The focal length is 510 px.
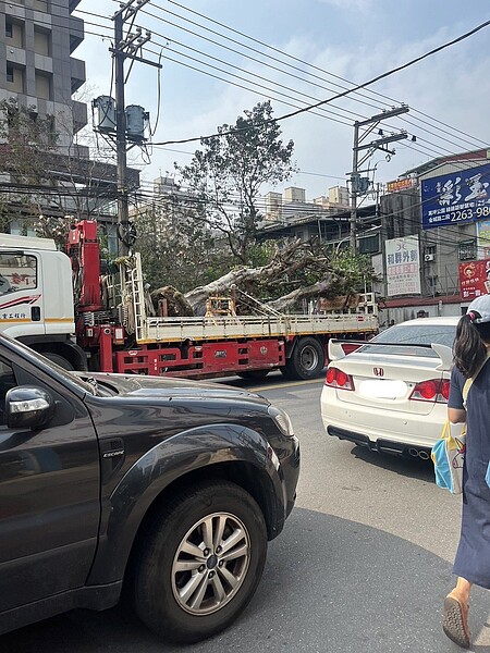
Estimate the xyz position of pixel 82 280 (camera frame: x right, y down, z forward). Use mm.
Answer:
(-3138, -892, 9820)

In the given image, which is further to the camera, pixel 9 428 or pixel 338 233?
pixel 338 233

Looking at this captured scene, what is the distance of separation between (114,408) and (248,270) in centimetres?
1131

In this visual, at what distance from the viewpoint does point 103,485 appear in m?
2.18

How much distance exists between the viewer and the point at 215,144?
82.6ft

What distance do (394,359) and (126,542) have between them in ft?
10.8

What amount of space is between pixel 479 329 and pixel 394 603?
1566 mm

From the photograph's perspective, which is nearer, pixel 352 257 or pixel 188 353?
pixel 188 353

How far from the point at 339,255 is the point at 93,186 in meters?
10.5

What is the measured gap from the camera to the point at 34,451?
2018 millimetres

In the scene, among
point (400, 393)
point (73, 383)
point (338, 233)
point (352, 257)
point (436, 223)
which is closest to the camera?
point (73, 383)

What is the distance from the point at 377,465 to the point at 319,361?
746 cm

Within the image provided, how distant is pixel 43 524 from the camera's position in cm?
202

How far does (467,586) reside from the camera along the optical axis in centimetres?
244

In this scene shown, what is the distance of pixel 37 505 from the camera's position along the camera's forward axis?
2.01 metres

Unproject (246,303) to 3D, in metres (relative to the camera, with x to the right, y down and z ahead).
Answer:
(0.04, -0.60, 12.98)

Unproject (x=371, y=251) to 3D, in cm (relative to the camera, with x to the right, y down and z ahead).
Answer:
(949, -558, 3812)

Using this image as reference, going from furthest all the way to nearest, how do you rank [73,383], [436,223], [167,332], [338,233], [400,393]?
[338,233]
[436,223]
[167,332]
[400,393]
[73,383]

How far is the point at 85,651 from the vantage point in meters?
2.40

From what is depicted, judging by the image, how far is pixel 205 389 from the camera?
119 inches

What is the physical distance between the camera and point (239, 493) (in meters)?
2.61

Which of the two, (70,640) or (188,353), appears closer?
(70,640)

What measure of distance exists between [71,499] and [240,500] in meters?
0.88
